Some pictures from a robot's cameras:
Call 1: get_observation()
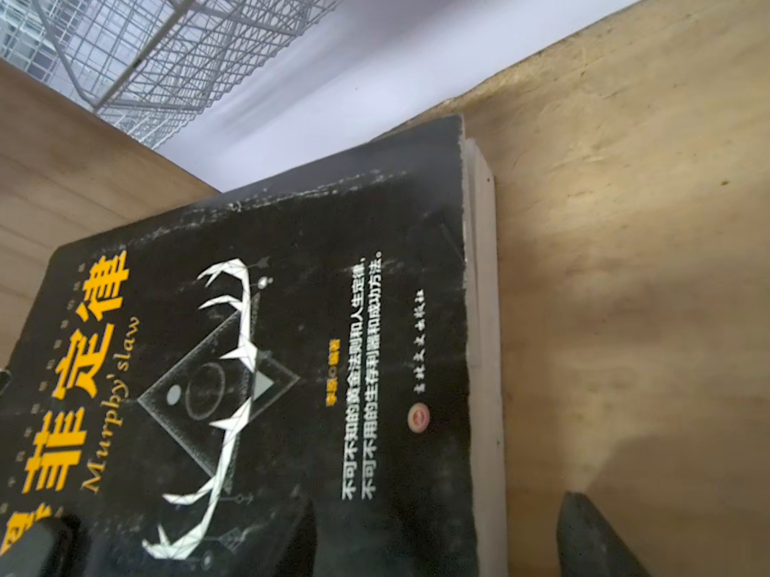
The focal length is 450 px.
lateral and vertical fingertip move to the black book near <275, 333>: left: 4.8 cm and up: 1.0 cm
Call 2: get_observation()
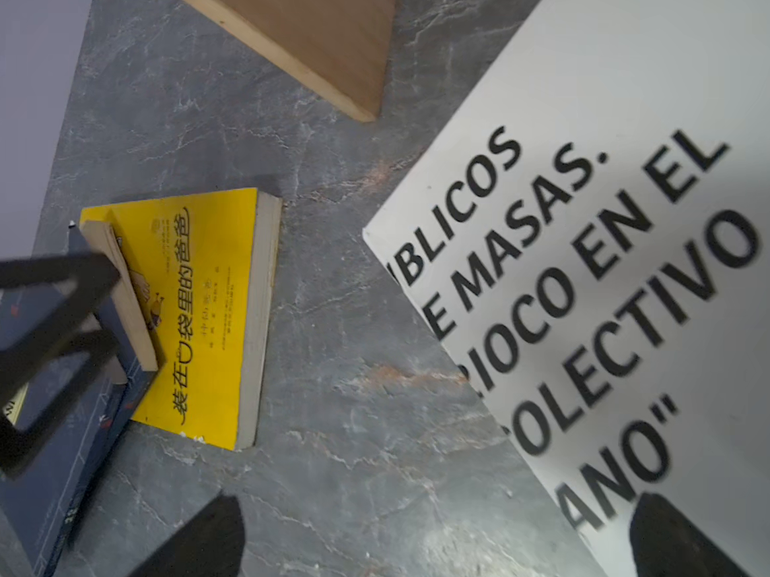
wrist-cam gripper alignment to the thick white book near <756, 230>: right: 9.0 cm and up: 4.1 cm
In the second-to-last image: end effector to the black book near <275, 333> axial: 5.2 cm
